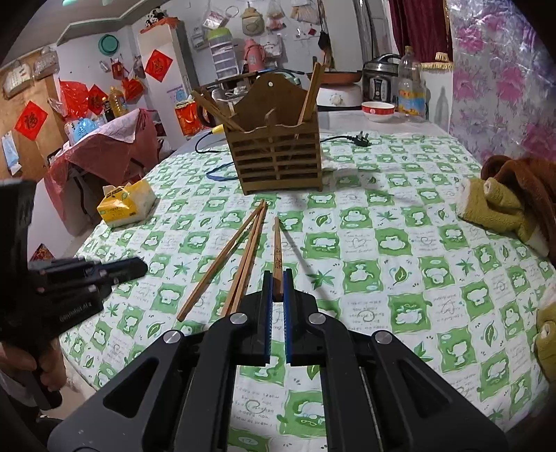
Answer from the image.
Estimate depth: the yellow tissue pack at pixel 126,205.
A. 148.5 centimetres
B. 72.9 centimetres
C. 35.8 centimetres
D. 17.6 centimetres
C

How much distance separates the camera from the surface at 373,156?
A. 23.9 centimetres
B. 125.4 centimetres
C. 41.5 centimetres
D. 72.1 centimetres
C

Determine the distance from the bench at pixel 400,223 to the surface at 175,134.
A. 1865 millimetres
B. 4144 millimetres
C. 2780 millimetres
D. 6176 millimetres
C

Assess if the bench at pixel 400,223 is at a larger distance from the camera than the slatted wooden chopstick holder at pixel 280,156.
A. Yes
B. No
B

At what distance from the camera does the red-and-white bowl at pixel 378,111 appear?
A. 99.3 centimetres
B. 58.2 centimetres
B

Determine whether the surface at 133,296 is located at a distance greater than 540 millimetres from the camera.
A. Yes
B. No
B

